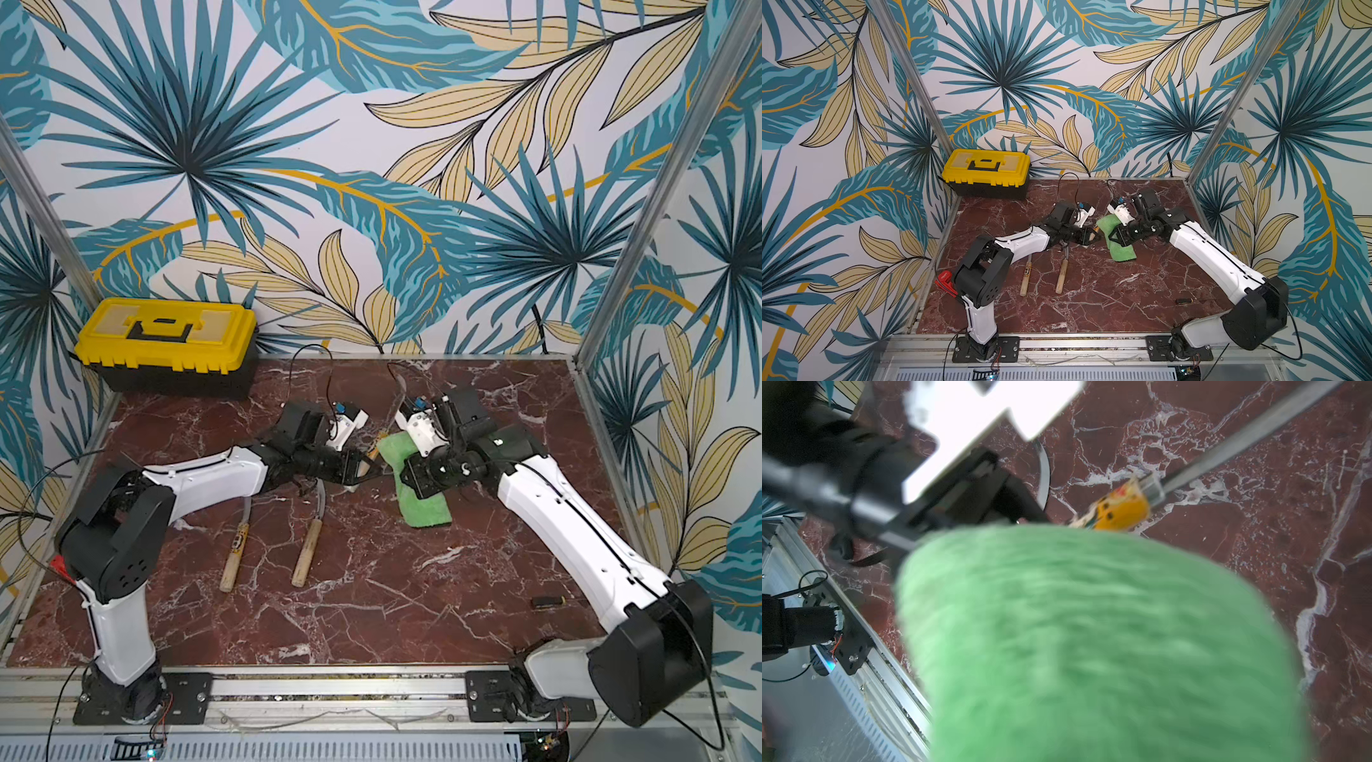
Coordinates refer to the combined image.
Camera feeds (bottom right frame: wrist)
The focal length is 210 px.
Can you tell me whether point (1015, 472) or the labelled handle @ (1121, 509) is closer to the camera?
Answer:
the labelled handle @ (1121, 509)
i need the depth for point (859, 596)
Answer:
15.9 in
the camera and point (1252, 503) less than 7 in apart? Yes or no?
Answer:
no
How far apart, point to point, are the labelled handle @ (1121, 509) and point (1000, 414)?
Answer:
2.6 in
How far is point (859, 433) from me, looking through this camera?
Answer:
4.5 in
